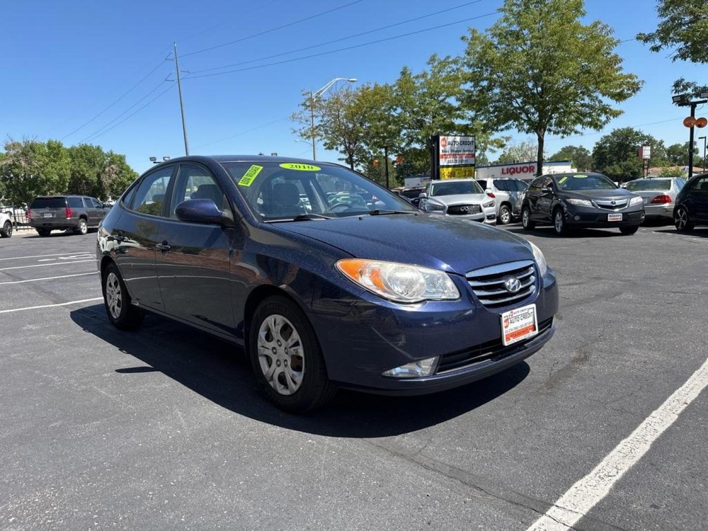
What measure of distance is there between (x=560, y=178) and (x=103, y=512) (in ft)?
42.1

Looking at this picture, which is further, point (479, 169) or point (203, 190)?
point (479, 169)

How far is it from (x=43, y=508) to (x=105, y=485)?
0.27 meters

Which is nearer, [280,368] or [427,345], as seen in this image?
[427,345]

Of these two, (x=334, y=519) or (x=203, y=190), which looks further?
(x=203, y=190)

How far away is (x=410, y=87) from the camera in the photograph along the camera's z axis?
30.2m

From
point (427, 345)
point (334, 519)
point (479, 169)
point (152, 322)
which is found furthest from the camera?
point (479, 169)

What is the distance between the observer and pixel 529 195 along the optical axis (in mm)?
14312

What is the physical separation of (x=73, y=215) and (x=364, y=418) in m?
22.8

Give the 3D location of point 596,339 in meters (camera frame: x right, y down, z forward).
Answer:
(2.08, 0.63, 4.45)

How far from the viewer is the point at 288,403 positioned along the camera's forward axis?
3.15m

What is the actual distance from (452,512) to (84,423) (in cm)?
232

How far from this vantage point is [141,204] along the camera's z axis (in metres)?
4.97

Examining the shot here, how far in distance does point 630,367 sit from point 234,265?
291 centimetres

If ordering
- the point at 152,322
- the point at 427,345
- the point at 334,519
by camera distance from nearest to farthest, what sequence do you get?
the point at 334,519, the point at 427,345, the point at 152,322

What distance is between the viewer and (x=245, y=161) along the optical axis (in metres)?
4.06

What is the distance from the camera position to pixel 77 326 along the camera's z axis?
5.69 metres

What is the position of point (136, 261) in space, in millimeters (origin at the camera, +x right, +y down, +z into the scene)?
(-1981, -34, 4750)

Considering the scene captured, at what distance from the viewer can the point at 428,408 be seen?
3242 millimetres

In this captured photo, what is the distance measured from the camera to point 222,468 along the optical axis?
2621 mm

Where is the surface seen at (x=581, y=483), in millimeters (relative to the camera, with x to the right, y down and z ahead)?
(1037, 990, 2367)

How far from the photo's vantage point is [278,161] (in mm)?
4195

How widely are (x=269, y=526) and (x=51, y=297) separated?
6.57 metres
